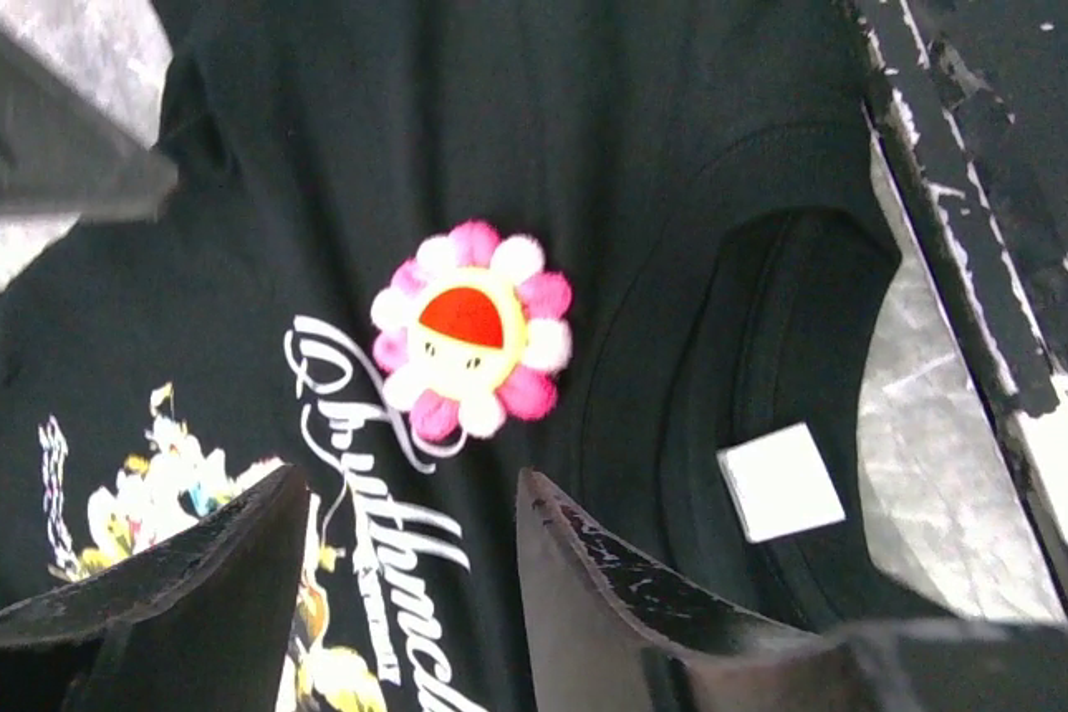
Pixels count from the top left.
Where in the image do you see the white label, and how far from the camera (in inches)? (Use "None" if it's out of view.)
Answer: 780,481, 7.6 inches
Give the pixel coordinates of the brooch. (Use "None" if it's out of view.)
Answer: 469,331
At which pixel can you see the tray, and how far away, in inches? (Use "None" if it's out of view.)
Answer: None
